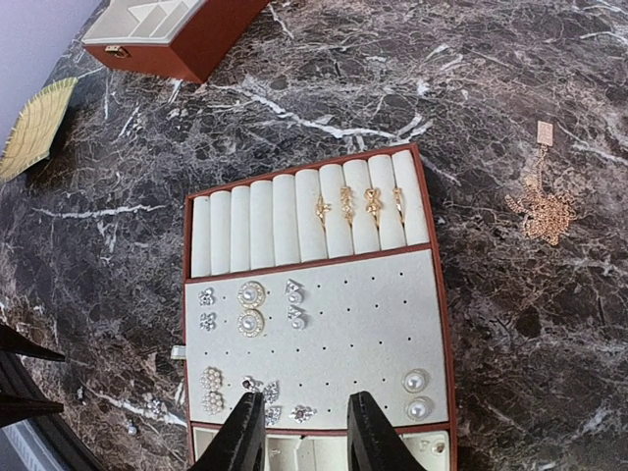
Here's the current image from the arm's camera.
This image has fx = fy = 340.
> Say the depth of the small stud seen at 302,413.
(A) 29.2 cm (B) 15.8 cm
(B) 15.8 cm
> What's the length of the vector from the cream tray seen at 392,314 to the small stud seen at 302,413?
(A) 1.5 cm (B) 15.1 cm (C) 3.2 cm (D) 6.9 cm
(D) 6.9 cm
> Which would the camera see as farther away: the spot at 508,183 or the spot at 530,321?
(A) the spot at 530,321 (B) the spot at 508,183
(B) the spot at 508,183
